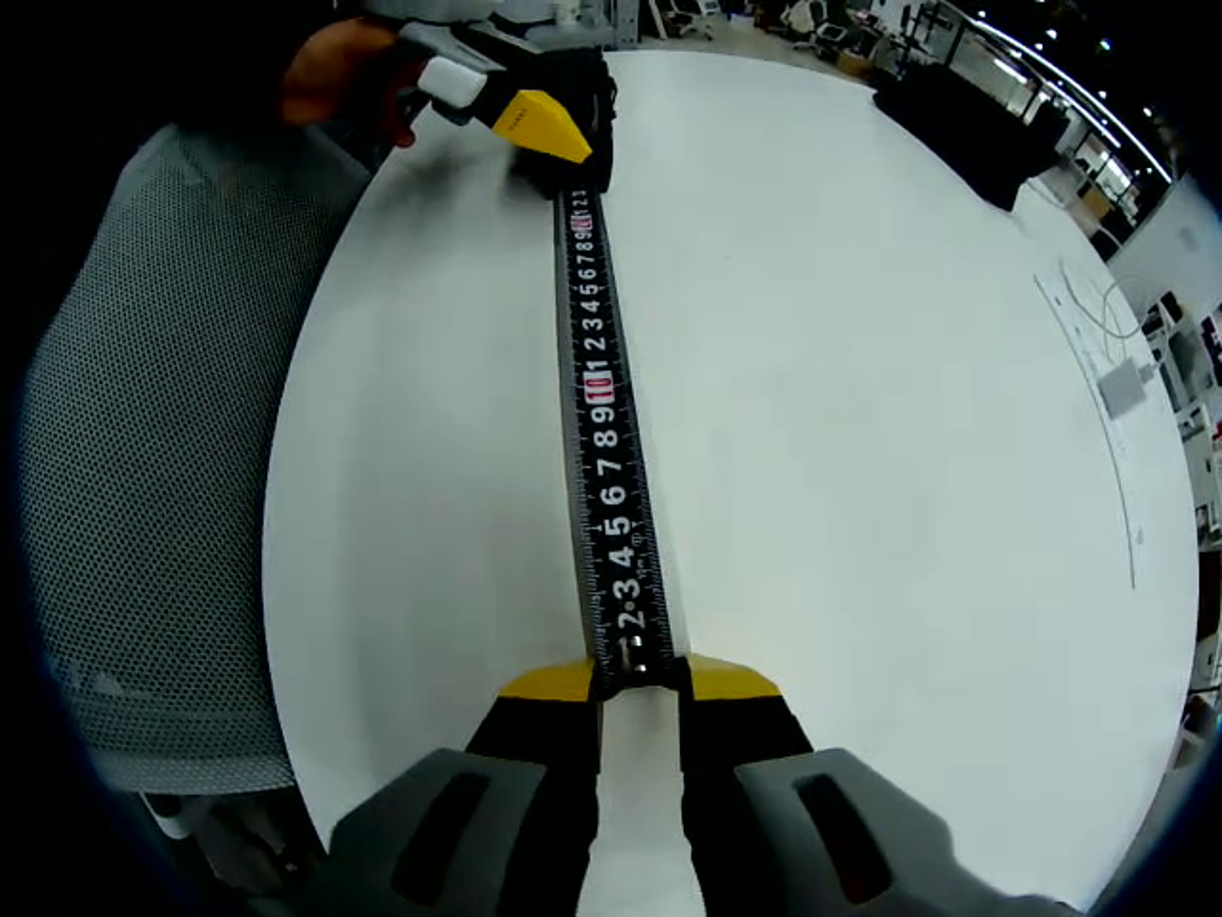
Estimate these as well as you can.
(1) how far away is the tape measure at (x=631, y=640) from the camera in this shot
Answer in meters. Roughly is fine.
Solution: From the viewpoint of this photo, the tape measure at (x=631, y=640) is 0.11m away.
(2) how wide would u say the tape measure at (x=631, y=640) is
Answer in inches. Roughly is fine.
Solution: A grasp on the tape measure at (x=631, y=640) requires a jaw opening of about 1in.
